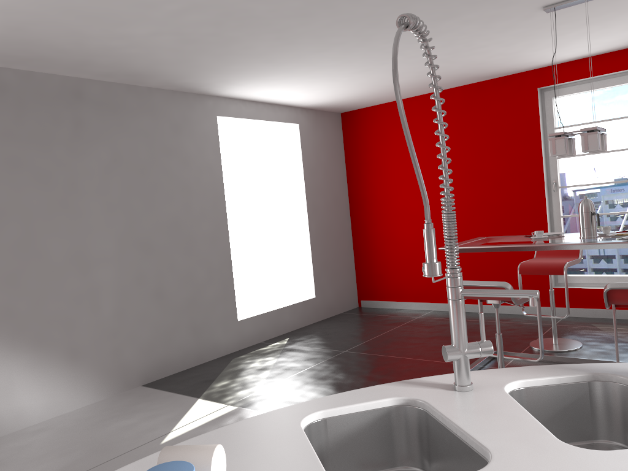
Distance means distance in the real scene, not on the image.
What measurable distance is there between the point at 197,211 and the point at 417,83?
269cm

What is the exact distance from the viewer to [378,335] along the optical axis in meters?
5.64

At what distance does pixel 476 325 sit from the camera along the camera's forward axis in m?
5.66

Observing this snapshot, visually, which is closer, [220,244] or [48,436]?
[48,436]

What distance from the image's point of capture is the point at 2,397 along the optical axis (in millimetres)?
3814

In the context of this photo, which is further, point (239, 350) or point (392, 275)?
point (392, 275)

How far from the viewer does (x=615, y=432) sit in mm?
1399

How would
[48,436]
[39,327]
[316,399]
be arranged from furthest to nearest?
1. [39,327]
2. [48,436]
3. [316,399]

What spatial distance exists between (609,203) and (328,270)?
320 centimetres

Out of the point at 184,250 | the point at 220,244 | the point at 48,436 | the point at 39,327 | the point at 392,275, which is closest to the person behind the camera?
the point at 48,436

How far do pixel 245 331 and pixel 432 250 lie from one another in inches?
182

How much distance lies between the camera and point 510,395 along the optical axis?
132 centimetres

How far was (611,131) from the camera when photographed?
5.39 meters

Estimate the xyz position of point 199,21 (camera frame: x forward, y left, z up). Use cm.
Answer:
(337, 71, 133)

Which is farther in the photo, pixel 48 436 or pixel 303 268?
pixel 303 268

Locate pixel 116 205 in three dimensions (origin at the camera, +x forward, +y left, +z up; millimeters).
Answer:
(4572, 1663, 250)

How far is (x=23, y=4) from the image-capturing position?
9.48 feet

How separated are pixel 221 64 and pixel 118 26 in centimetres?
114

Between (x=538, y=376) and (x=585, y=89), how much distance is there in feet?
16.2

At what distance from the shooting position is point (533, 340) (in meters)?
4.94

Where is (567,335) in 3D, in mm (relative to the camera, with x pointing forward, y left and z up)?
(4969, -2317, -916)

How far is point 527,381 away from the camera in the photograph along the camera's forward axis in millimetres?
1415

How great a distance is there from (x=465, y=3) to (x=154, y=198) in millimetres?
2997
